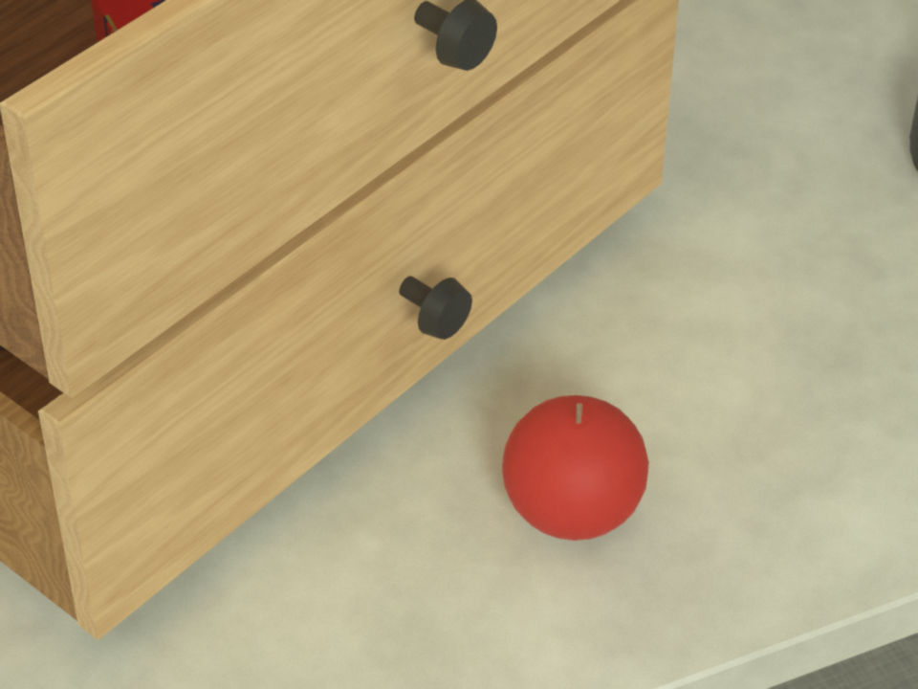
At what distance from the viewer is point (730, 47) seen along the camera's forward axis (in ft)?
4.058

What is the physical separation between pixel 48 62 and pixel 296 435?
0.628ft

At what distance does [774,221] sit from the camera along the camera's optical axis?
3.725 ft

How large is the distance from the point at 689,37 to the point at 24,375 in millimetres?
436

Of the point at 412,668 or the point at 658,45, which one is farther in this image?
the point at 658,45

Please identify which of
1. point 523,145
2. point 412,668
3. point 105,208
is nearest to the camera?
point 105,208

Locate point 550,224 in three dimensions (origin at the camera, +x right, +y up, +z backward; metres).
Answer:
(0.043, 0.057, -1.053)

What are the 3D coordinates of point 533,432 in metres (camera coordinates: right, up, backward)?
(0.032, -0.038, -0.958)

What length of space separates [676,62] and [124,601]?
478 mm

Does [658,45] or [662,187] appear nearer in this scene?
[658,45]

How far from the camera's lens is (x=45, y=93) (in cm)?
72.2

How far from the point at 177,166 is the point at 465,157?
202mm

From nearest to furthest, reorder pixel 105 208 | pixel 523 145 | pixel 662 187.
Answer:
pixel 105 208, pixel 523 145, pixel 662 187

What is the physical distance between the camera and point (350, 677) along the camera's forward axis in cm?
93.2

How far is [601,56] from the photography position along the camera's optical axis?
1013 mm

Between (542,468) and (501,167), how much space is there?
139 millimetres

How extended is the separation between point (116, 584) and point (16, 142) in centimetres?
24.7

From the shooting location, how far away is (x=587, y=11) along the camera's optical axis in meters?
0.962

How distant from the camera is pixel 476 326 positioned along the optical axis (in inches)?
41.17

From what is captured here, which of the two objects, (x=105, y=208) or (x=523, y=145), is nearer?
(x=105, y=208)

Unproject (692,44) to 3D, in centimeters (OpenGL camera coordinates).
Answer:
(13.0, 16.7, -123.9)

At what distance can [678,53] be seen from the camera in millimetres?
1233

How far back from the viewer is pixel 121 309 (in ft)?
2.640
